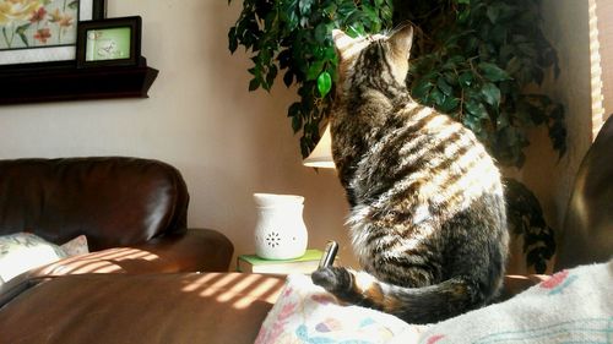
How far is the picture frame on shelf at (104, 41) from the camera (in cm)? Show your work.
Edges: (76, 41), (141, 41)
Actual size across the line of sight: about 26.7 cm
Apparent size = 141 - 76 = 65 px
Focal length: about 430 px
Distance = focal length * actual size / apparent size = 430 * 26.7 / 65 = 176.6 cm
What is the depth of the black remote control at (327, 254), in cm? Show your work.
Edges: (335, 240), (324, 267)
Actual size across the line of sight: about 6.0 cm
Apparent size = sqrt((335 - 324)^2 + (267 - 240)^2) = 29 px
Distance = focal length * actual size / apparent size = 430 * 6.0 / 29 = 89.0 cm
